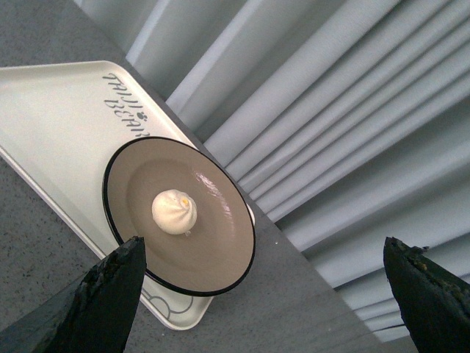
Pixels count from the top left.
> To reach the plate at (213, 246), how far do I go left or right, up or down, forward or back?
1.4 in to the left, 7.5 in down and 8.0 in forward in the hand's frame.
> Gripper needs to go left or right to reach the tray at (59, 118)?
Left, as far as I can tell.
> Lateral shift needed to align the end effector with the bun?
Looks like 3.0 in to the left.
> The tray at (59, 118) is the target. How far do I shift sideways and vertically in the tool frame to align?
The in-plane displacement from the gripper axis to the tray at (59, 118) amounts to 9.1 in to the left and 1.8 in down.
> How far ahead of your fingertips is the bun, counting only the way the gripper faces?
7.4 in ahead.
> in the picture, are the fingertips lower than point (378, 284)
No.
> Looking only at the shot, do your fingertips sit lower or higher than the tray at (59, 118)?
In the shot, the fingertips appear lower than the tray at (59, 118).
